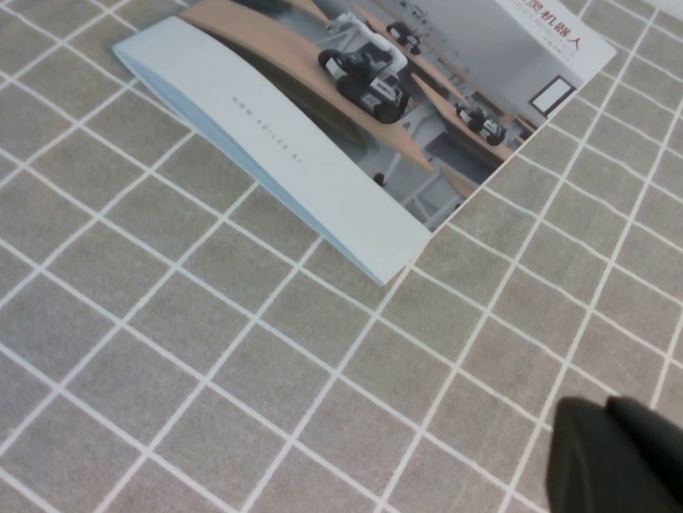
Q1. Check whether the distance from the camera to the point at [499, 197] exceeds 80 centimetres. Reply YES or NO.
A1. NO

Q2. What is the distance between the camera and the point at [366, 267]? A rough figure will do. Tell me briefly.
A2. Somewhere near 36 centimetres.

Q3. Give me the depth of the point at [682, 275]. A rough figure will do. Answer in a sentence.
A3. It's 42 centimetres away.

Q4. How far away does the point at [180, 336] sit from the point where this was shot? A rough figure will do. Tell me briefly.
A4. Depth: 32 centimetres.

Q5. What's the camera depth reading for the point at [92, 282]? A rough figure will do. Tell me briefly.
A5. Around 32 centimetres.

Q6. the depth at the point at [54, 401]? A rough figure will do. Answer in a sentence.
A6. It's roughly 29 centimetres from the lens.

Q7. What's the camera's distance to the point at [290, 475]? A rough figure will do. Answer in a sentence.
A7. The depth is 30 centimetres.

